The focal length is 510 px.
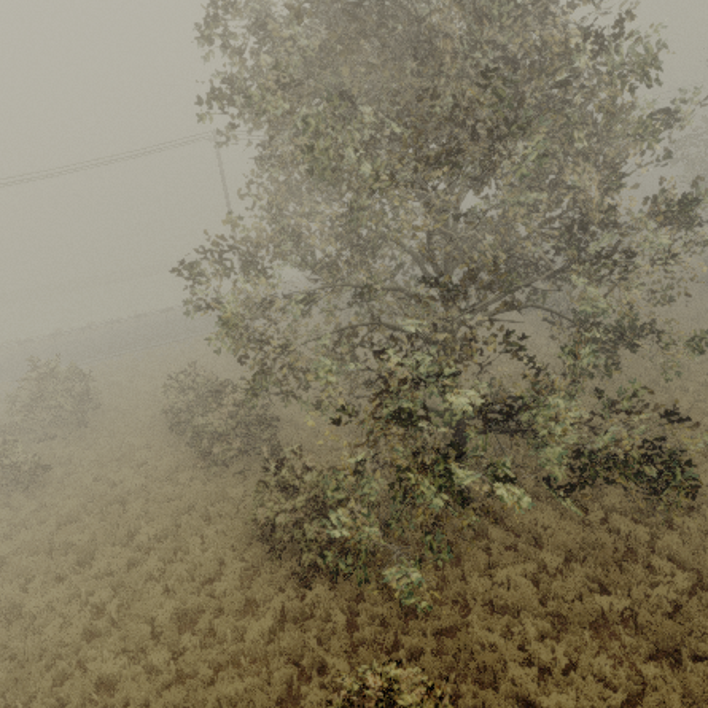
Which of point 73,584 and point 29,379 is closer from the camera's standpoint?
point 73,584

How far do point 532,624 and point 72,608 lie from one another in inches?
409

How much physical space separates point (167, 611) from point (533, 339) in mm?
19562

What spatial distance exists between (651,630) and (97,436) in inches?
777

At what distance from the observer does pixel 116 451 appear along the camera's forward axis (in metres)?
19.8

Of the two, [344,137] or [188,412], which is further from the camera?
[188,412]

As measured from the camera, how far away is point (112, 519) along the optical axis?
51.1 ft

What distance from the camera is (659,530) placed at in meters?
12.7

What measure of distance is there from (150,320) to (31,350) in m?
8.47

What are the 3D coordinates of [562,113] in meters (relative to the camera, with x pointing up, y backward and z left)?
(3.72, -7.58, -3.20)

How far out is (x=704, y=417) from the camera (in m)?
16.0

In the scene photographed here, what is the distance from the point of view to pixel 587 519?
13509mm

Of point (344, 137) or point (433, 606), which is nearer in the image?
point (344, 137)

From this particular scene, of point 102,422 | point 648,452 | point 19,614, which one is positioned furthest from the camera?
point 102,422

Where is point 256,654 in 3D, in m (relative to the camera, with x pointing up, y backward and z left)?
(-6.16, -11.14, 2.03)

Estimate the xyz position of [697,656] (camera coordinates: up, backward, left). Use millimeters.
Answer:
(-5439, -9949, -6245)

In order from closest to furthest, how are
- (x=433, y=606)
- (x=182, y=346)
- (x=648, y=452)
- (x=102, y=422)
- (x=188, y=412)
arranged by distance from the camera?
(x=648, y=452), (x=433, y=606), (x=188, y=412), (x=102, y=422), (x=182, y=346)

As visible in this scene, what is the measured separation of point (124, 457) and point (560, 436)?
50.4 ft

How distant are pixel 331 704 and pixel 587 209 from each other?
992 cm

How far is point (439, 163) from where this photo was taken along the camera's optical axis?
7.16 m
